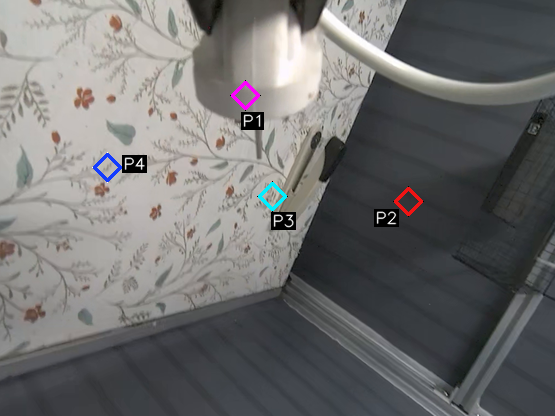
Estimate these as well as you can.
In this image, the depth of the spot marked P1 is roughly 0.083 metres.
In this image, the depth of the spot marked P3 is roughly 0.587 metres.
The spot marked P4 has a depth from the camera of 0.327 metres.
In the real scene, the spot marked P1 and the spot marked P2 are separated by 0.687 metres, point to point.
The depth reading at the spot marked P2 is 0.721 metres.
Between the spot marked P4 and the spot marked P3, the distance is 0.299 metres.
